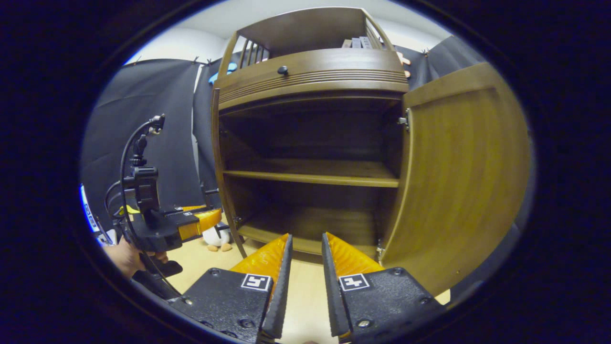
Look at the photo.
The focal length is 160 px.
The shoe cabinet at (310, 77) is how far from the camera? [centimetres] Looks like 27 centimetres.
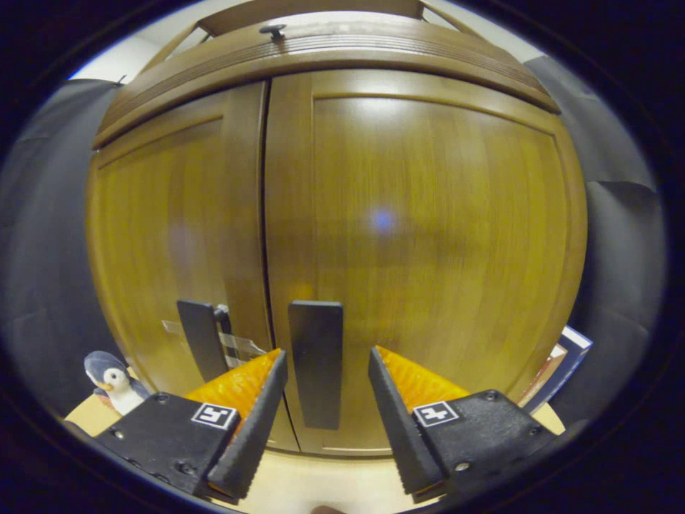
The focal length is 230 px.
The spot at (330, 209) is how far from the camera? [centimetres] Looks like 13 centimetres.
